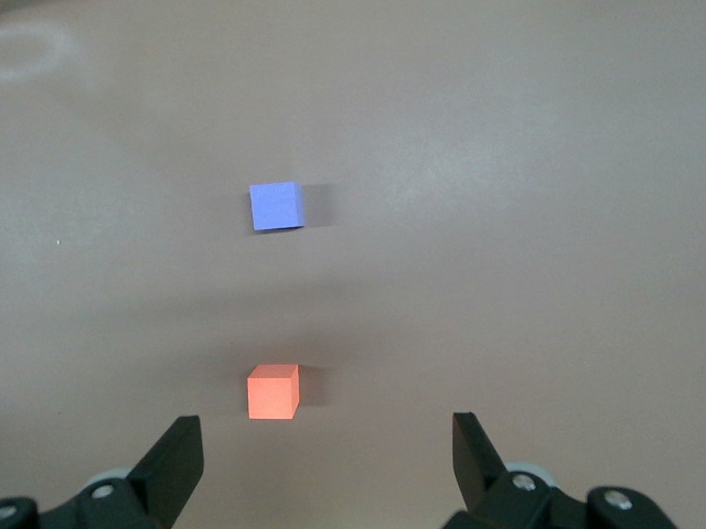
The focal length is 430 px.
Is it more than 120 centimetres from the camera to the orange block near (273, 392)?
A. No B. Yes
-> A
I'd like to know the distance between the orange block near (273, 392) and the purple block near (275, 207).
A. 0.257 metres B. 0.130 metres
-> A
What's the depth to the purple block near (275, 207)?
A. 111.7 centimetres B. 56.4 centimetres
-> B
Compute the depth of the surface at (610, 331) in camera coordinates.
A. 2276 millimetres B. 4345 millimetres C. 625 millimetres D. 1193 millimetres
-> C
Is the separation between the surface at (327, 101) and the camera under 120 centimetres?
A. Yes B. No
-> A
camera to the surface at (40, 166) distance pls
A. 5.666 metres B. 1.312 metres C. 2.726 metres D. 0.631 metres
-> D
